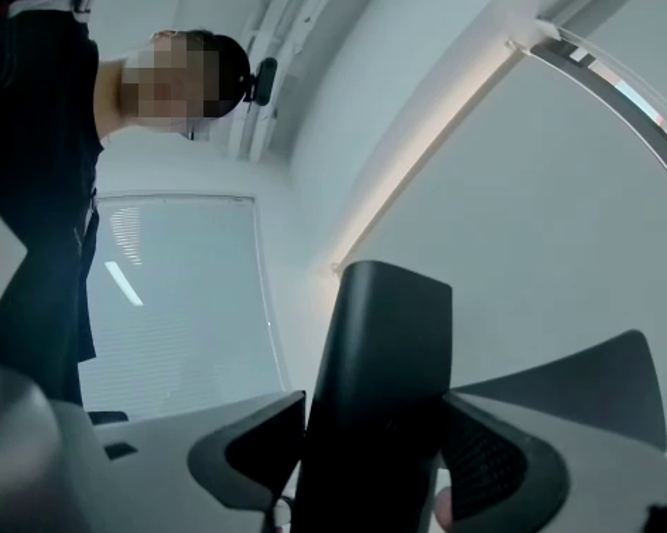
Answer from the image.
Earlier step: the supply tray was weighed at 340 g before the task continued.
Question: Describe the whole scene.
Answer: The view looks up from a gripper into a pale room, with a smooth black object between the gripper's dark jaws. A person in dark clothes, with a pixelated face, appears sideways at the left. Behind them are a large pale panel, white walls and a glowing strip of light.

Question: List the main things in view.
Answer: Person, gripper jaws, black object, pale panel, light strip, walls

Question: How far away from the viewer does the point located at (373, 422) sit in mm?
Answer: 83

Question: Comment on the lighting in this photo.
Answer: The light is cool and rather dim, with a warmer glowing strip along the upper part of the room.

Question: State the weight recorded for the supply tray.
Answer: The supply tray was recorded at 340 g.

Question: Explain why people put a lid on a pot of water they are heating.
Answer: A lid traps heat and steam, so the water boils sooner and uses less energy.

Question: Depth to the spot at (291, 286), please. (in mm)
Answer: 1167

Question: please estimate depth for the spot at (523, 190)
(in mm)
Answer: 398

